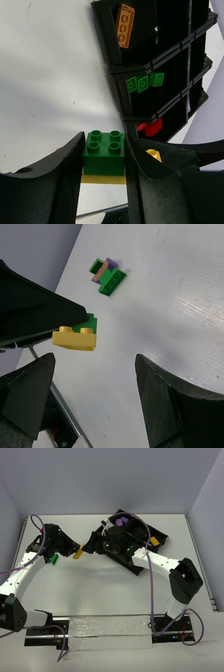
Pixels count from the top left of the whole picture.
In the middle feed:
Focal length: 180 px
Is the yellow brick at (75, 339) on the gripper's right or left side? Left, that's it.
